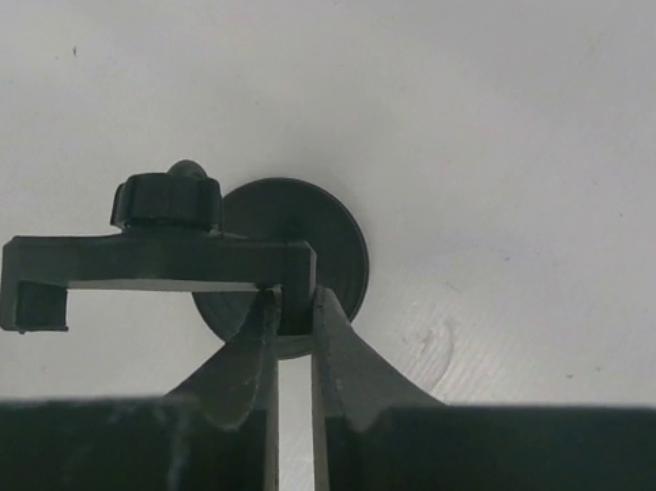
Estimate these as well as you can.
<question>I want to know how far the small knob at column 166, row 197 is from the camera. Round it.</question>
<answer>Looks like 5 in.</answer>
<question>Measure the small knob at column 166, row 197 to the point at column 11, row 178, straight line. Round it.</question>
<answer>Around 11 in.</answer>
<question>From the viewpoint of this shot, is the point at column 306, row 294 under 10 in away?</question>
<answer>Yes.</answer>
